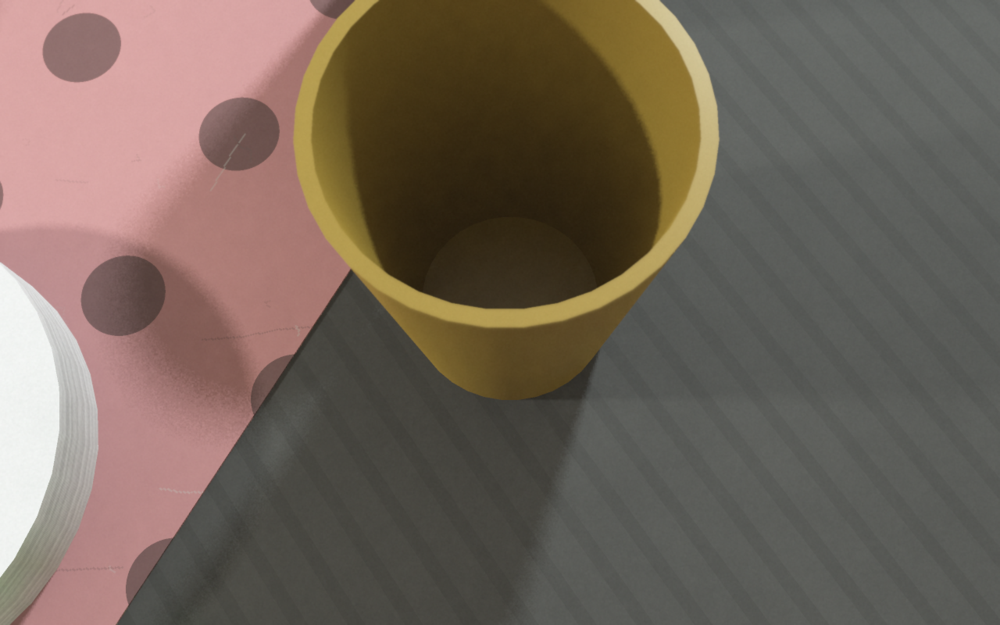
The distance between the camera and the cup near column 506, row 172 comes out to 26.4 cm.
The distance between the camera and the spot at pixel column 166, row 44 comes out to 30.4 cm.
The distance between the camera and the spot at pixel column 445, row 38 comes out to 21.4 cm.
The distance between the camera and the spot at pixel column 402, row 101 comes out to 22.2 cm.
